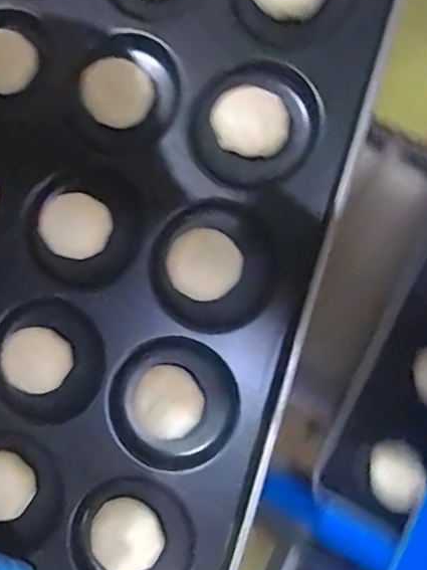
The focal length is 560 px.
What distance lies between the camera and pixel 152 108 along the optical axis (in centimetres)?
46.8

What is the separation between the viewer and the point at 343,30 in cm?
44.6

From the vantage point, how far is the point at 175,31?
467 millimetres

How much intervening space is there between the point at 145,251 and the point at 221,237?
2.56 inches

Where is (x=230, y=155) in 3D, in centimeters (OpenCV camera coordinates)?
(1.2, -10.5, 45.9)

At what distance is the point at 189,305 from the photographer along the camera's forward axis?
455mm

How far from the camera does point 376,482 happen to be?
0.606 metres

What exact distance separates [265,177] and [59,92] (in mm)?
196

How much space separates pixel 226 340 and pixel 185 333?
34 millimetres

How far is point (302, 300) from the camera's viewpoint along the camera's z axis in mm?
443

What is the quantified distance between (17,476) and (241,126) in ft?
1.129

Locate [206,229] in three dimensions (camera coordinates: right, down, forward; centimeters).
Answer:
(-0.7, -4.4, 45.0)

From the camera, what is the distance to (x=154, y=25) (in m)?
0.470

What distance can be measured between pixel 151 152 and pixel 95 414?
222 millimetres

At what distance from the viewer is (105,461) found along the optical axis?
0.454 meters

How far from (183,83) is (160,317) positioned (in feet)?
0.636

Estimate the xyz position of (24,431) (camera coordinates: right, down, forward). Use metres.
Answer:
(-0.161, 0.124, 0.464)

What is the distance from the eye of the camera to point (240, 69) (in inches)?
17.94
